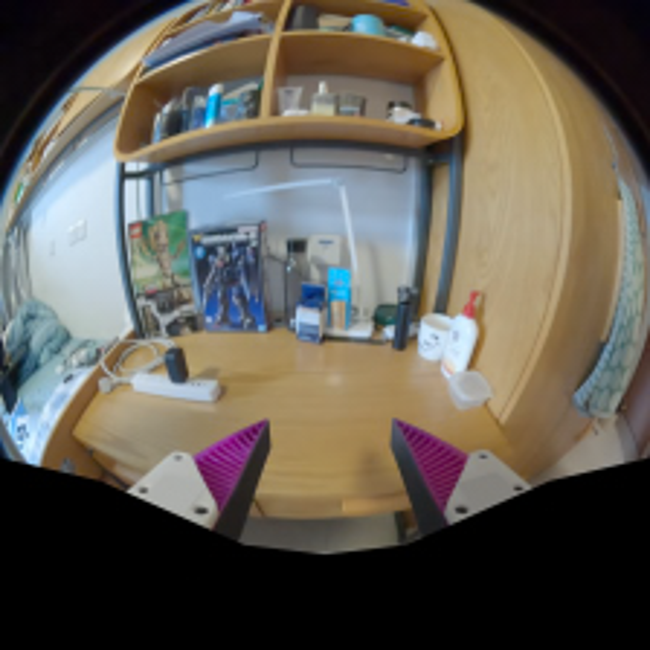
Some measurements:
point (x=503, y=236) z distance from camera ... 14.6 inches
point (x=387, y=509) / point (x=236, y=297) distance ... 23.8 inches
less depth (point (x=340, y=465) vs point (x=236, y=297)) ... point (x=340, y=465)
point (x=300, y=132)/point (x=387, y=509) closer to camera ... point (x=387, y=509)
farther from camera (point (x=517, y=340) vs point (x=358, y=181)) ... point (x=358, y=181)
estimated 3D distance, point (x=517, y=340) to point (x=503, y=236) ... 7.8 inches
